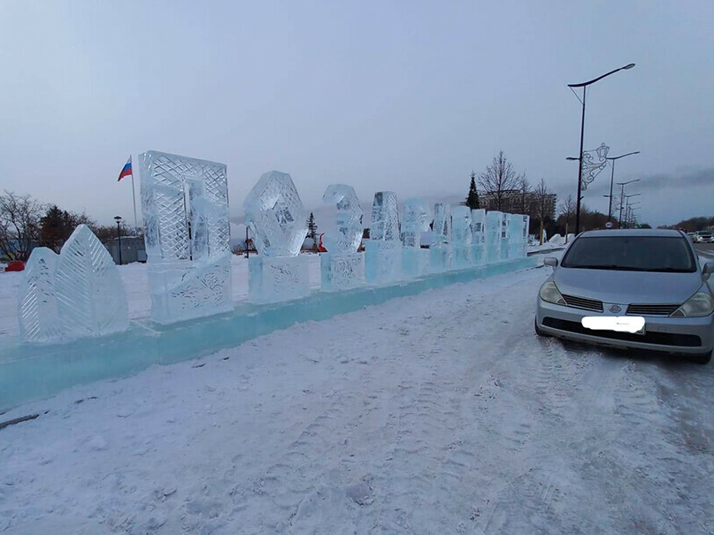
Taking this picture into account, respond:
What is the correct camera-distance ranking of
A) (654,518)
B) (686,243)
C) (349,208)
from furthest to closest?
(349,208)
(686,243)
(654,518)

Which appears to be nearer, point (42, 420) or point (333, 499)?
point (333, 499)

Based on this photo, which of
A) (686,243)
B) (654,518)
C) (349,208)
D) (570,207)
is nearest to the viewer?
(654,518)

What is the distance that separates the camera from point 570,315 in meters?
4.21

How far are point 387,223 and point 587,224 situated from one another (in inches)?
2677

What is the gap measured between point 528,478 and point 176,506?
2152 millimetres

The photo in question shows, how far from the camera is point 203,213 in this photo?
4.82 meters

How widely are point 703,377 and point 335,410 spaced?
3.91 metres

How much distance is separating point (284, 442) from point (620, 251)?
512 centimetres

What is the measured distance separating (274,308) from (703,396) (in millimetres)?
5005

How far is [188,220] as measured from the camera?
4732 mm

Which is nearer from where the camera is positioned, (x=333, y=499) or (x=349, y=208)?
(x=333, y=499)

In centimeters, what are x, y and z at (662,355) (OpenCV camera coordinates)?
(377, 108, 425)

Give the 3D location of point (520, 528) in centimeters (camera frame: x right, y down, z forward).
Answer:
(88, 139, 185)

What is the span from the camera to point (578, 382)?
3.57 meters

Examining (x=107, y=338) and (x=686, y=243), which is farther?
(x=686, y=243)

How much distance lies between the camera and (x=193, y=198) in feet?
15.6

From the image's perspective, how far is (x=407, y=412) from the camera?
300 cm

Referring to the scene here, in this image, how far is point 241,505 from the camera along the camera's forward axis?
6.66ft

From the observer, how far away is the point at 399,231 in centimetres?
857

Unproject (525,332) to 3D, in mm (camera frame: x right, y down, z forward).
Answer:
(2576, 993, 5265)

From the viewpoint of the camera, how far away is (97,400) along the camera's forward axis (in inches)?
129

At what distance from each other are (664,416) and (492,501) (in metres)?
2.00
